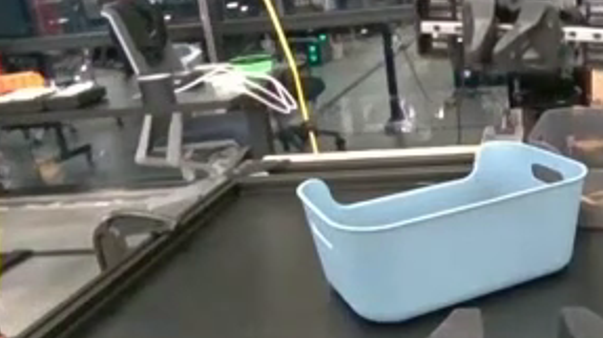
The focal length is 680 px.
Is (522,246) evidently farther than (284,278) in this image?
No

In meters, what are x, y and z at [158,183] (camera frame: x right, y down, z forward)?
(-0.738, 0.089, 3.927)

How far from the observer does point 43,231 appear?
3652mm

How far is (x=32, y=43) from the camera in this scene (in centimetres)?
402.8

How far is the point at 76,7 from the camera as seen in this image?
401.0 centimetres

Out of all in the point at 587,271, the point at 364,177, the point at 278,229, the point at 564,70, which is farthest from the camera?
the point at 364,177

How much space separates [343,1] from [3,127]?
1847 mm

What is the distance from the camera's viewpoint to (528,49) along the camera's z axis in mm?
547

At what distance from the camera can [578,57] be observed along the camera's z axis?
22.06 inches

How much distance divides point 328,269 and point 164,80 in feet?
5.93

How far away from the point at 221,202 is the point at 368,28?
2920mm

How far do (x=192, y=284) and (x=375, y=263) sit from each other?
22.0 centimetres

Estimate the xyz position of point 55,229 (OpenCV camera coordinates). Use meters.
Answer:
(-1.170, 0.311, 3.663)

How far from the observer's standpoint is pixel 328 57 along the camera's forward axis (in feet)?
12.02

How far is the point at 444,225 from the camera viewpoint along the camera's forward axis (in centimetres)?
44.5

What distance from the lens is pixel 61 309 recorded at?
564mm

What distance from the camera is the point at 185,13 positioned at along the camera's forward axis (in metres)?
3.85

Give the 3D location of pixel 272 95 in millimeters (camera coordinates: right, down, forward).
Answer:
(-82, -237, 2327)

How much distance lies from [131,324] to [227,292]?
0.08 metres

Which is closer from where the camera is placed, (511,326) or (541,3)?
(511,326)

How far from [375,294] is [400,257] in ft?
0.11

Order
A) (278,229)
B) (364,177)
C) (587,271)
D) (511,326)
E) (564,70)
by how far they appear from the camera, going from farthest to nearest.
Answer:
1. (364,177)
2. (278,229)
3. (564,70)
4. (587,271)
5. (511,326)

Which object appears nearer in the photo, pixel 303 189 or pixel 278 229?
pixel 303 189
